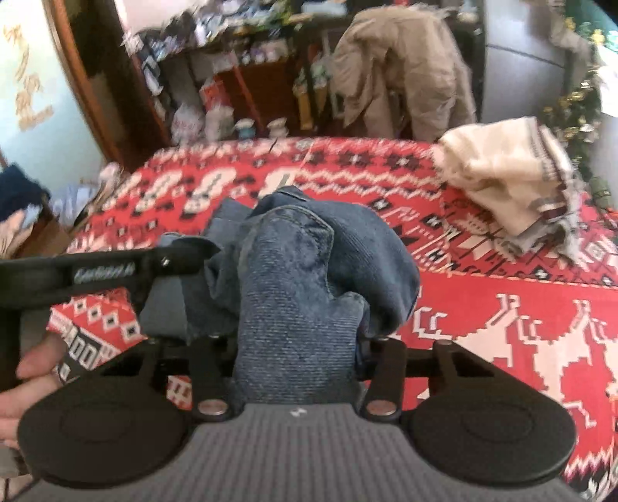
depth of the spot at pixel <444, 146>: 33.8 cm
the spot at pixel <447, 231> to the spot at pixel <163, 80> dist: 219.2 cm
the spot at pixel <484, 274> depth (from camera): 26.3 cm
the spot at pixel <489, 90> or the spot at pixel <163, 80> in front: the spot at pixel <489, 90>
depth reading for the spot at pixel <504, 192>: 27.2 cm
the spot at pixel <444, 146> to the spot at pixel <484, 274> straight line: 18.7 cm
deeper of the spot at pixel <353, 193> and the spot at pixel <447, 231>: the spot at pixel <353, 193>
